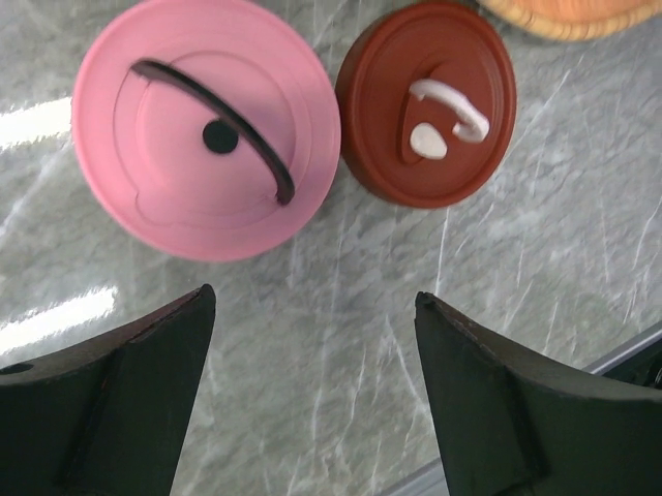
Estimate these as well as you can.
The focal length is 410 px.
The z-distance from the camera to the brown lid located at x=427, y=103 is 8.9 inches.
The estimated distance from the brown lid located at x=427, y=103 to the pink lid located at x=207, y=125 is 4.7 inches.
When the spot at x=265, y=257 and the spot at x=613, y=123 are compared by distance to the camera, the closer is the spot at x=265, y=257.
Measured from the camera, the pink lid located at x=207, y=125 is 7.3 inches away.
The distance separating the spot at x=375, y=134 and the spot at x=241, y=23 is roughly 3.4 inches.
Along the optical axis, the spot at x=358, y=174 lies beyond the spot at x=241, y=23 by 2.1 inches.
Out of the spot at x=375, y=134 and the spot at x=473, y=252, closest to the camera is the spot at x=375, y=134.
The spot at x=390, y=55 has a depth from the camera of 8.4 inches.
